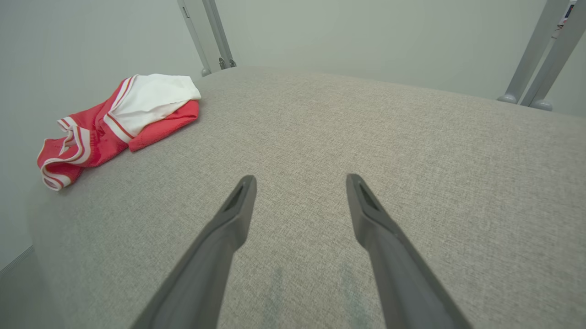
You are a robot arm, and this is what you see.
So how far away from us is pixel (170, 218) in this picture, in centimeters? About 22.2 centimeters from the camera.
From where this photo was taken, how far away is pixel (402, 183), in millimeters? 199 millimeters, roughly.
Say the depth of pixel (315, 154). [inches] Pixel (315, 154) sits about 9.7 inches away.
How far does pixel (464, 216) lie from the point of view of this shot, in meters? Estimated at 0.168 meters.
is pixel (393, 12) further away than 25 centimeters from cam Yes
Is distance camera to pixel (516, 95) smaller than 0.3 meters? No
